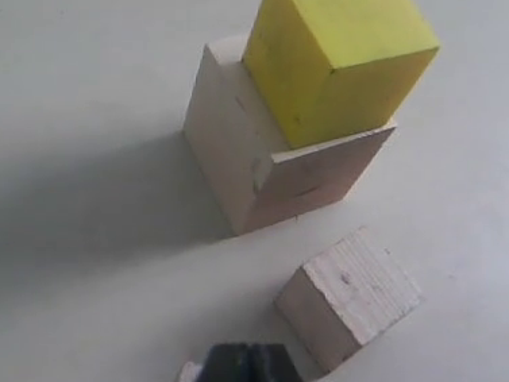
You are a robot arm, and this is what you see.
(1) Across, is the smaller plain wood cube at (351, 290) bigger than 10 cm? (Y/N)
Solution: N.
(2) Of the yellow cube at (342, 45) and the smaller plain wood cube at (351, 290), which lies nearer to the camera? Answer in a sentence.
Solution: Looking at the yellow cube at (342, 45) and the smaller plain wood cube at (351, 290), the camera sits closer to the yellow cube.
(3) Let me know the depth of the small wood cube at (265, 182). I need it in centimetres. Answer in a sentence.
Solution: In camera coordinates, the small wood cube at (265, 182) has a depth of 34.2 cm.
